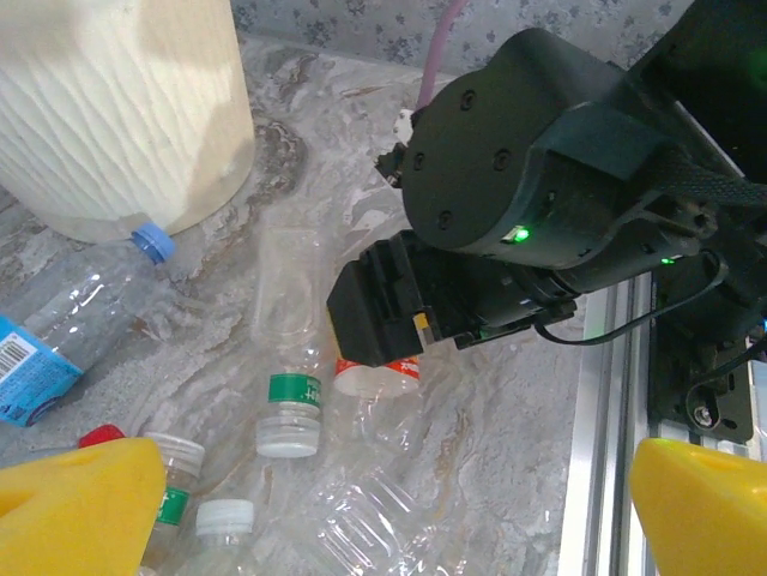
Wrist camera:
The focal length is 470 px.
Seen from the camera, the blue label at (36, 377) lies at a depth of 300 millimeters.
The white cap at (219, 516) has a depth from the camera of 267 millimeters.
The real width of the white cap at (219, 516) is roughly 18 millimeters.
